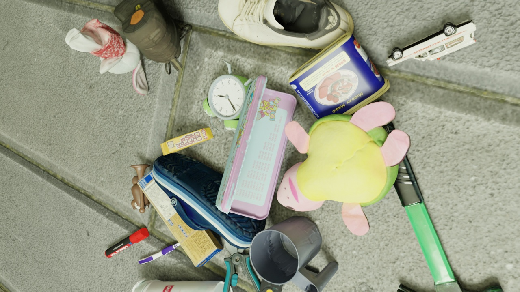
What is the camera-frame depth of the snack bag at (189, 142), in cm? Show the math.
Edges: (161, 149), (211, 131)
Actual size across the line of sight ≈ 10.1 cm
Size in pixels = √((211 - 161)² + (149 - 131)²) = 53 px
Focal length ≈ 370 px
Depth = focal length × actual size / size in pixels = 370 × 10.1 / 53 = 70.5 cm
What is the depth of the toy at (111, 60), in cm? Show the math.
Edges: (73, 28), (147, 92)
Actual size across the line of sight ≈ 18.7 cm
Size in pixels = √((147 - 73)² + (92 - 28)²) = 98 px
Depth = focal length × actual size / size in pixels = 370 × 18.7 / 98 = 70.6 cm
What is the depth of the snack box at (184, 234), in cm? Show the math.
Edges: (148, 172), (211, 259)
Actual size across the line of sight ≈ 21.0 cm
Size in pixels = √((211 - 148)² + (259 - 172)²) = 107 px
Depth = focal length × actual size / size in pixels = 370 × 21.0 / 107 = 72.6 cm
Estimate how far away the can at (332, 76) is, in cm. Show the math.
Edges: (307, 107), (370, 59)
Actual size across the line of sight ≈ 11.5 cm
Size in pixels = √((370 - 307)² + (107 - 59)²) = 79 px
Depth = focal length × actual size / size in pixels = 370 × 11.5 / 79 = 53.9 cm
